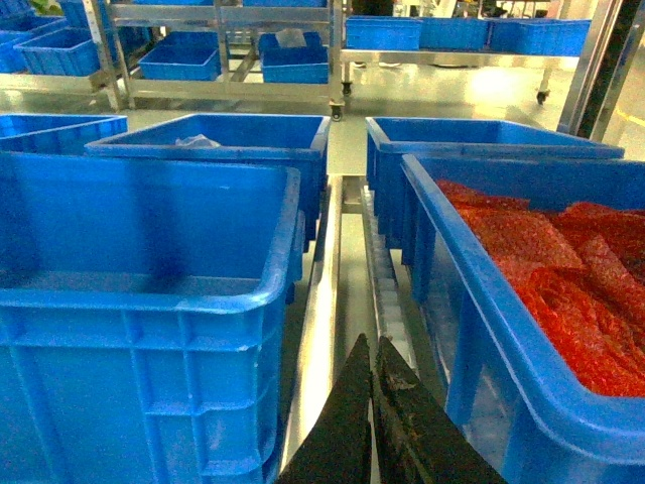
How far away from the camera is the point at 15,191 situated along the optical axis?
0.51m

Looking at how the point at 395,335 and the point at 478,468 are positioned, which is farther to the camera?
the point at 395,335

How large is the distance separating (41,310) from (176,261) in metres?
0.35

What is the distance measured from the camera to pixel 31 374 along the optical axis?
0.718 ft

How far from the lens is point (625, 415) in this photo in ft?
0.46

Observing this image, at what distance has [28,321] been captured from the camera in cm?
20.4

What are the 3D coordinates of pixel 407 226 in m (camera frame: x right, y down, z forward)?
(0.107, -0.033, 0.553)

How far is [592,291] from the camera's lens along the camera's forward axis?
1.341 ft

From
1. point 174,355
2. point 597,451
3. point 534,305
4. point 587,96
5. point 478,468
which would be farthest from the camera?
point 587,96

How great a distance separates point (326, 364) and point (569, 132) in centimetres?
73.6

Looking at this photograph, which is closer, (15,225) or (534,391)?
(534,391)

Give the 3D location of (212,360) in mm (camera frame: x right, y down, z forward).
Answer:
(-64, 60, 221)

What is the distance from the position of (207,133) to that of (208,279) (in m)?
0.55

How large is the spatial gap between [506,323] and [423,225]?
0.26 m

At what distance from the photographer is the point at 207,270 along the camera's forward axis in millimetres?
550

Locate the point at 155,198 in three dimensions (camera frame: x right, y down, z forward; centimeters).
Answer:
(-21.9, -6.7, 50.9)

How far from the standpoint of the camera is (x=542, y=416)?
0.15 metres

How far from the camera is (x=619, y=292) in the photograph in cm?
38.1

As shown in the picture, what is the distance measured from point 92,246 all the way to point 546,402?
559 millimetres

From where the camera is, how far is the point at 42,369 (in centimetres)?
21.8

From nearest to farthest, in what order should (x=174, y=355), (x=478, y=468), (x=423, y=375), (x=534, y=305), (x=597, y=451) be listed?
(x=478, y=468) < (x=597, y=451) < (x=174, y=355) < (x=534, y=305) < (x=423, y=375)

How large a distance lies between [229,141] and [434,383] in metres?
0.78
